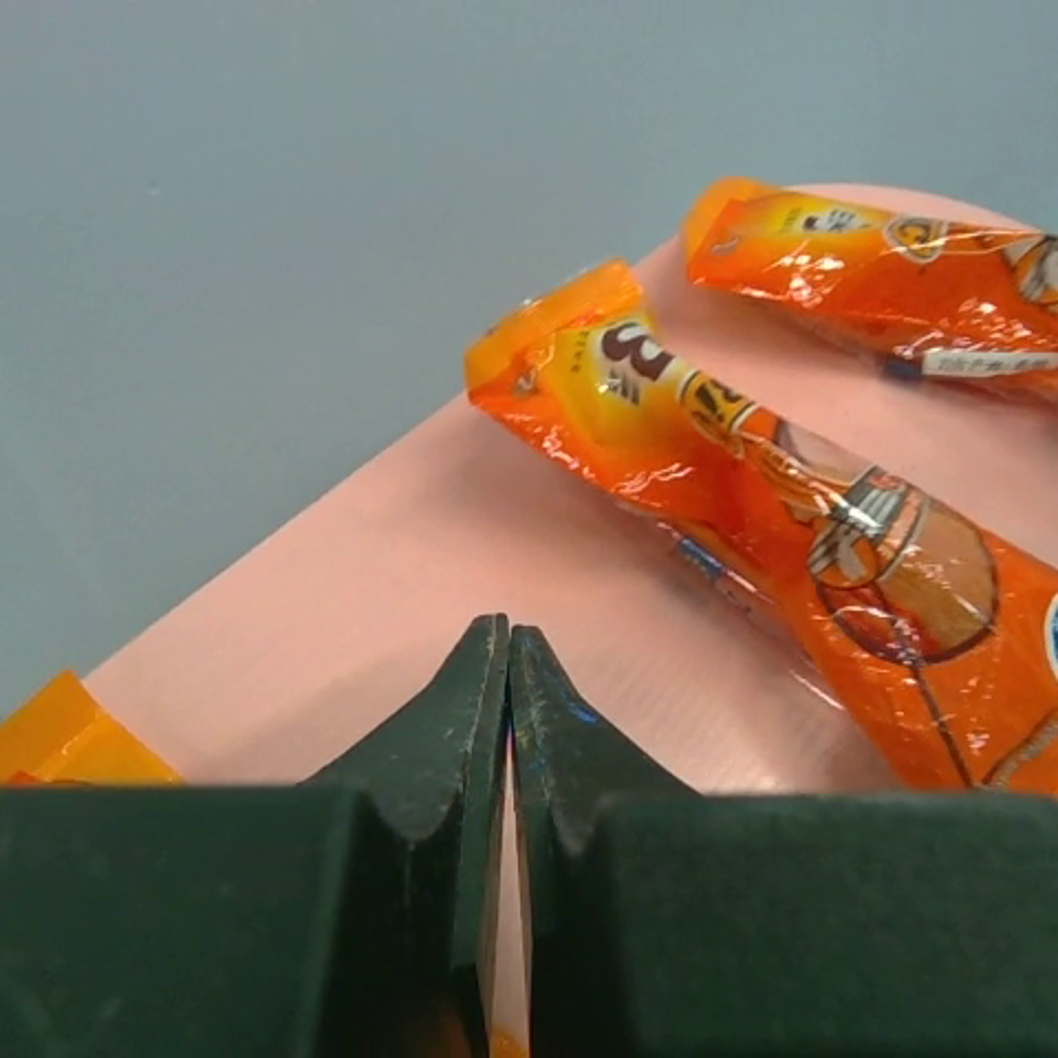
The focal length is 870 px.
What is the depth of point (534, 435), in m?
0.179
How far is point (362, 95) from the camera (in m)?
0.330
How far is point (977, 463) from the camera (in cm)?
22.9
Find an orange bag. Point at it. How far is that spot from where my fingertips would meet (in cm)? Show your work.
Where the fingertips would meet: pixel (508, 641), depth: about 14.9 cm
Orange bag: pixel (1010, 309), depth: about 22.5 cm
Ahead = object depth - fingertip depth = 22.5 - 14.9 = 7.6 cm
Right of the fingertips: about 13.1 cm
Down from the fingertips: about -7.8 cm
Distance = sqrt(ahead^2 + right^2 + down^2) = sqrt(7.6^2 + 13.1^2 + (-7.8)^2) = 17.0 cm
